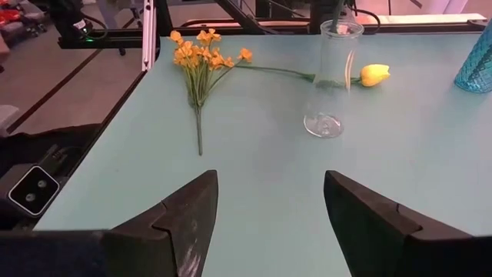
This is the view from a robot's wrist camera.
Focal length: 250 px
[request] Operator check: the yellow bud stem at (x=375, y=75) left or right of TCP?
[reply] right
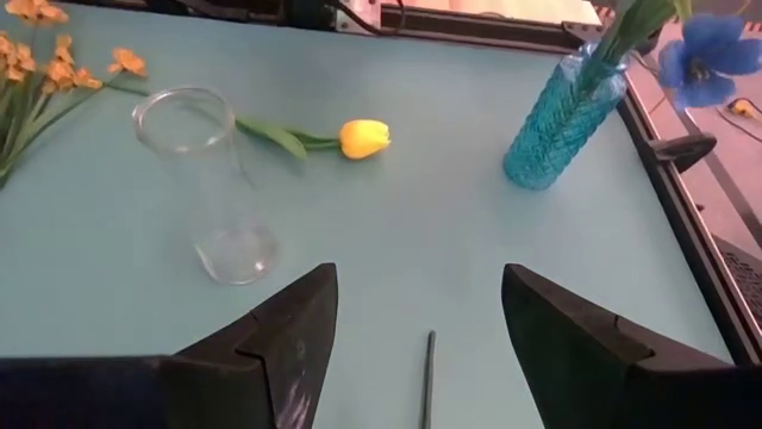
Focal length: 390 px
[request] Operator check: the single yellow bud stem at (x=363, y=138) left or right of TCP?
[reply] left
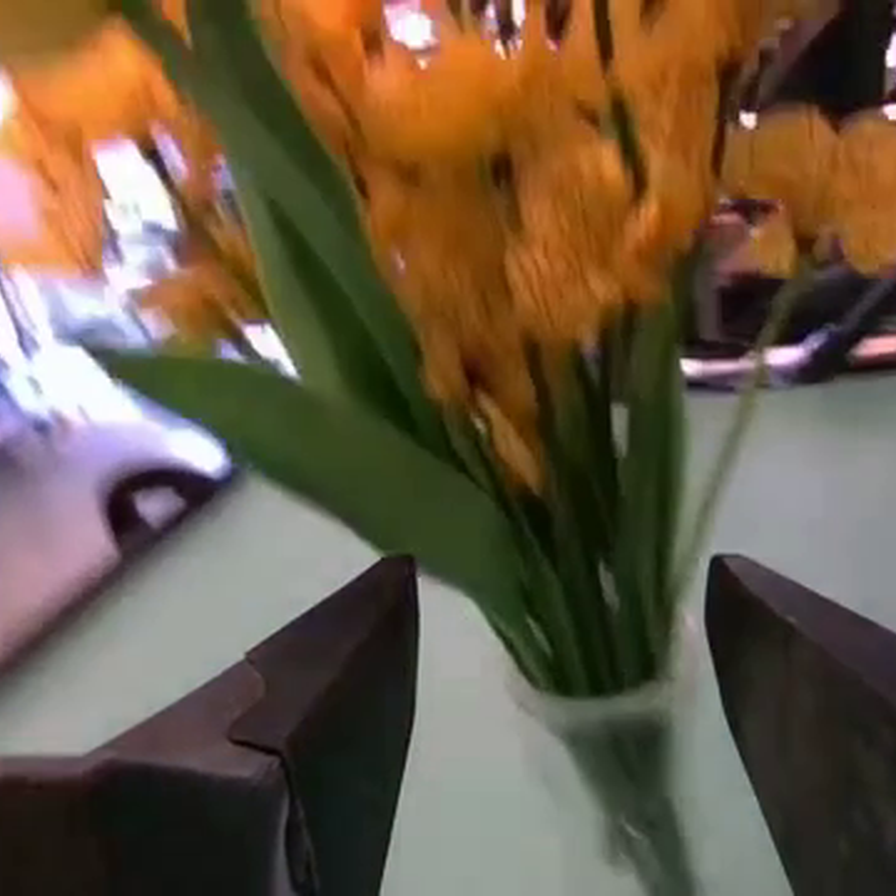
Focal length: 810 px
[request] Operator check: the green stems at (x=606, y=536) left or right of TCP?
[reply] right
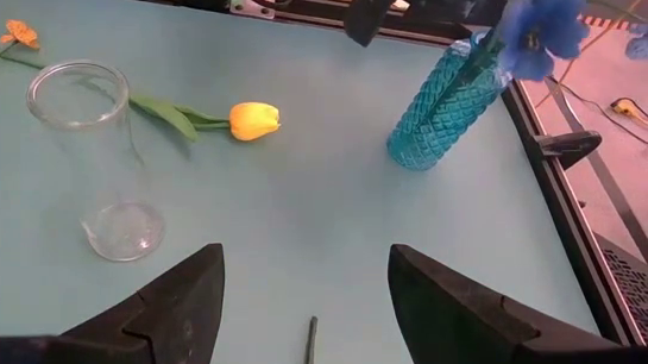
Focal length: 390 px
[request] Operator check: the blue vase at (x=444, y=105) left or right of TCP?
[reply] right
